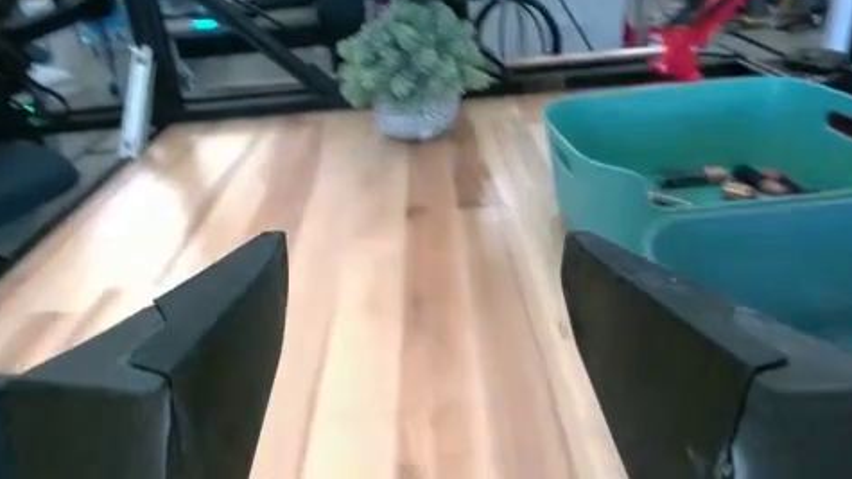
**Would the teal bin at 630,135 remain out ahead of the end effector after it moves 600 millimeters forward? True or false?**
False.

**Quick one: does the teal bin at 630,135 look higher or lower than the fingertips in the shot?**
Higher.

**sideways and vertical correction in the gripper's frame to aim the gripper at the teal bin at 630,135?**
Right 20.5 centimeters / down 9.1 centimeters.

